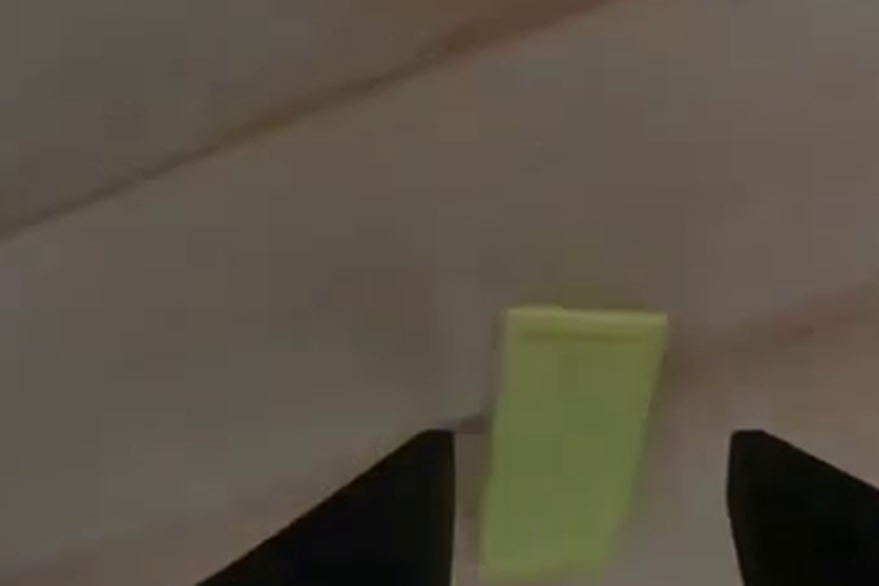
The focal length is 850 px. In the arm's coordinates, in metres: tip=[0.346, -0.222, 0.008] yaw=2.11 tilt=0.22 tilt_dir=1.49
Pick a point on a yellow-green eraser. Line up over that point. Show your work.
Yellow-green eraser: pixel (582, 357)
Spot straight below the gripper: (578, 414)
Gap right in the image ≈ 0.000 m
Gap up in the image ≈ 0.009 m
Image right, in the arm's axes = (cos(yaw), sin(yaw)) = (cos(2.11), sin(2.11)) = (-0.513, 0.858)
Image up, in the arm's axes = (-sin(yaw), cos(yaw)) = (-0.858, -0.513)
Move = gap right × image right + gap up × image up = 0.000 × (-0.513, 0.858) + 0.009 × (-0.858, -0.513) = (-0.008, -0.005) m
New position = tip + move = (0.346, -0.222) + (-0.008, -0.005) = (0.338, -0.227) m
Length of the move = √((-0.008)² + (-0.005)²) = 0.009 m
Lined up to begin with (within 0.02 m)? 0.009 < 0.02, so yes
